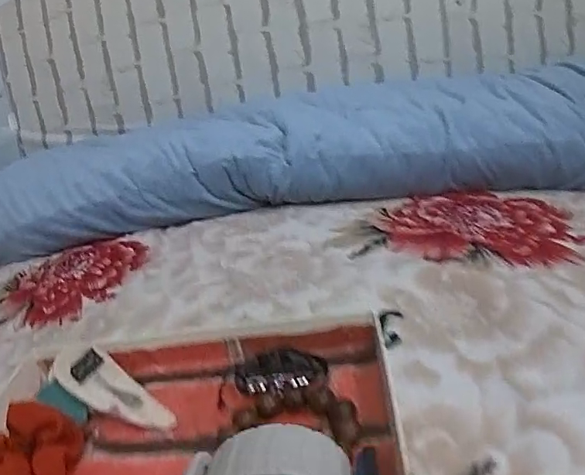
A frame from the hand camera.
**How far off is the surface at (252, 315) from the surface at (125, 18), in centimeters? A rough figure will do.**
97 centimetres.

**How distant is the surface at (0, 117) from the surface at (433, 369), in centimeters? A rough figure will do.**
135 centimetres.

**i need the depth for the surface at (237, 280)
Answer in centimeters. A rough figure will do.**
54 centimetres.

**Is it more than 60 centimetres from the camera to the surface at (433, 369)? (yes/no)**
No.

